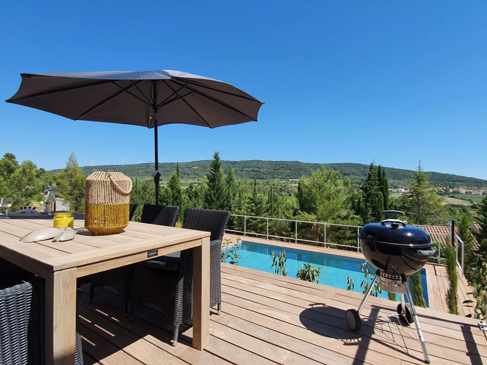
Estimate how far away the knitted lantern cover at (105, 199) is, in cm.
120.4
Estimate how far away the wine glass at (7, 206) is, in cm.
186.0
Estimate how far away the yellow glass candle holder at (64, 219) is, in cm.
138.2
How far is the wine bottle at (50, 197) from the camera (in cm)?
203.3
